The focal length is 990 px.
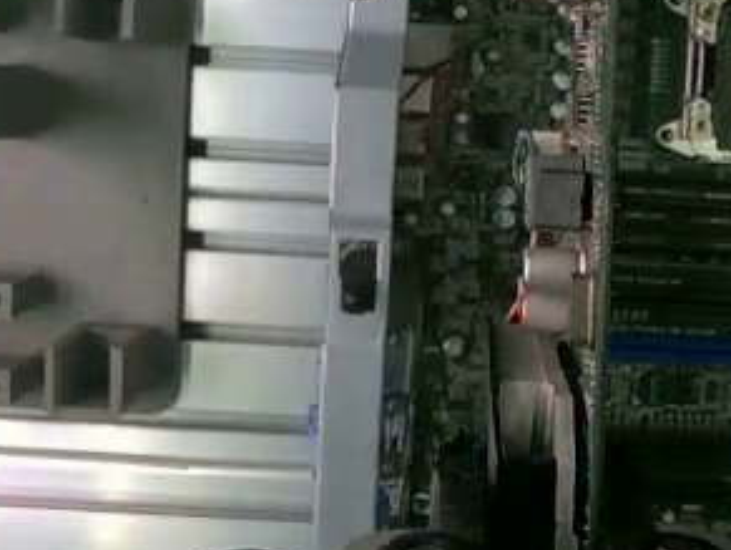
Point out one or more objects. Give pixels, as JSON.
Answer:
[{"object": "gpu", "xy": [553, 242]}]

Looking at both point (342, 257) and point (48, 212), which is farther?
point (48, 212)

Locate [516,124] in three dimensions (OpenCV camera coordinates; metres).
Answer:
(0.062, -0.062, 0.399)

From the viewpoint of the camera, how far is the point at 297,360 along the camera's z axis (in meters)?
0.443

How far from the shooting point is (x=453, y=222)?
0.408 metres

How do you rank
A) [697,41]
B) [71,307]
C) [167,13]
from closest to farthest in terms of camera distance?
[697,41]
[167,13]
[71,307]

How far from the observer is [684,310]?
403mm

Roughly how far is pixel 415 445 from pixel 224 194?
0.134 m

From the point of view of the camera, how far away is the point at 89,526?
0.464 meters

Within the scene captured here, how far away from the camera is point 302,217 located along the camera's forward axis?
43.3 centimetres

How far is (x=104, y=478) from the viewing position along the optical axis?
0.461 meters

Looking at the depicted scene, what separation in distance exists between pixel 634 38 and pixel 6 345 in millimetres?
295

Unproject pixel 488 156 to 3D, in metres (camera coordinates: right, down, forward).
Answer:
(0.051, -0.049, 0.402)

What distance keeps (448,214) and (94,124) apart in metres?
0.155

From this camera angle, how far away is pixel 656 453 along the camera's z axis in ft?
1.362

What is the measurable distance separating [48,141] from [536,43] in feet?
0.688

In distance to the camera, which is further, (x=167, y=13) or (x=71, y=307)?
(x=71, y=307)

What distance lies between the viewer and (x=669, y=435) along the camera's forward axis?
414mm
